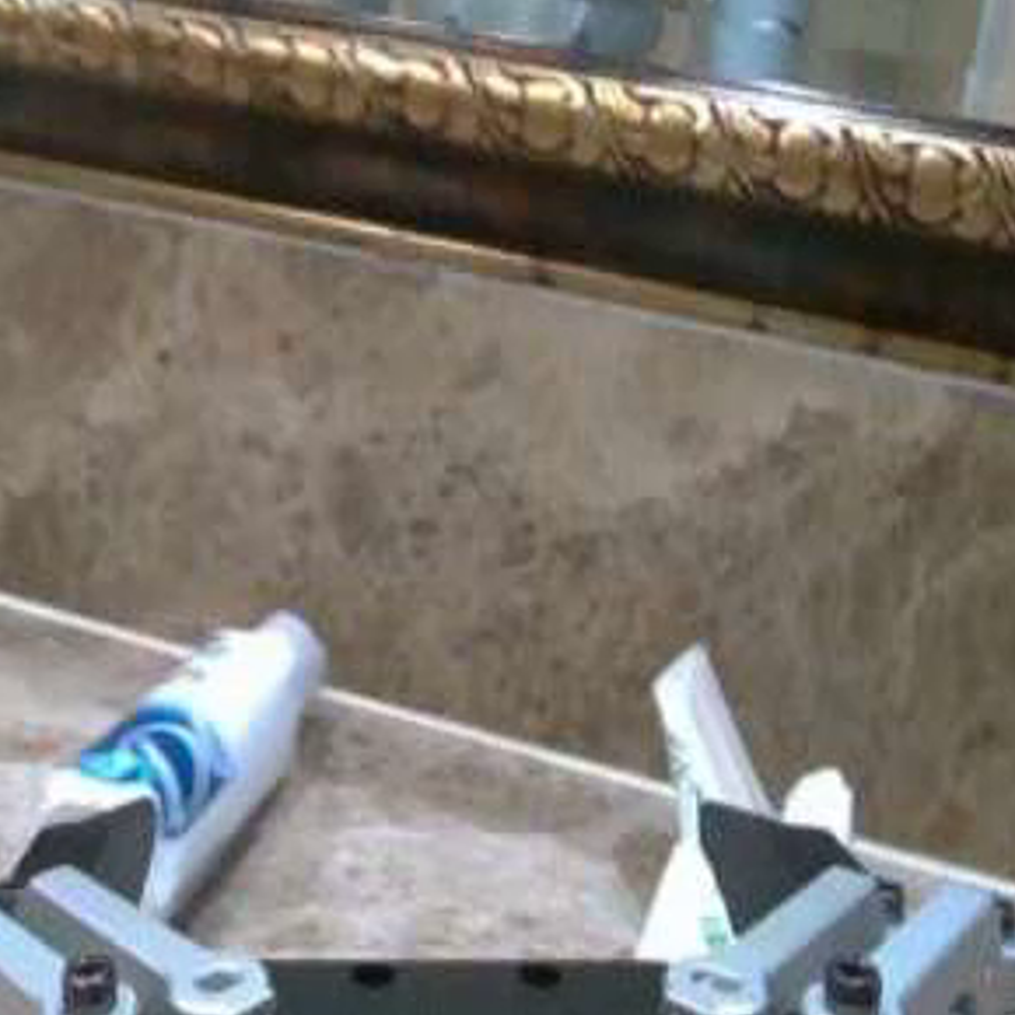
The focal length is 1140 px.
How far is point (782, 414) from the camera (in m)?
0.367
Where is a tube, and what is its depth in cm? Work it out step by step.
Location: (180, 768)
Endpoints: (148, 694), (267, 802)
Size in the image = √((267 − 148)² + (802 − 694)²) = 161 px
Actual size ≈ 4.4 cm
Distance from the camera = focal length × actual size ÷ size in the image = 1140 × 4.4 ÷ 161 = 31.2 cm
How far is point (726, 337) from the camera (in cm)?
36.7
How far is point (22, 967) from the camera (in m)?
0.136
